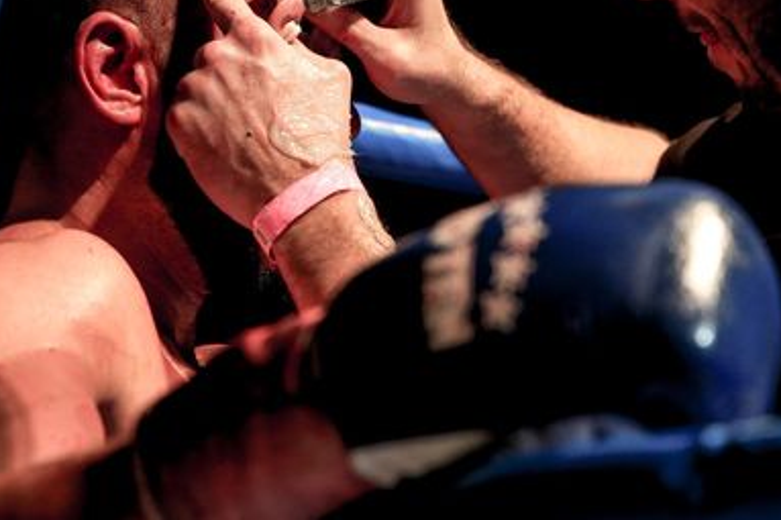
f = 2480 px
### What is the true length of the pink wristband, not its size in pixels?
0.06 m.

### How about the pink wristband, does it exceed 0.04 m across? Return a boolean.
False

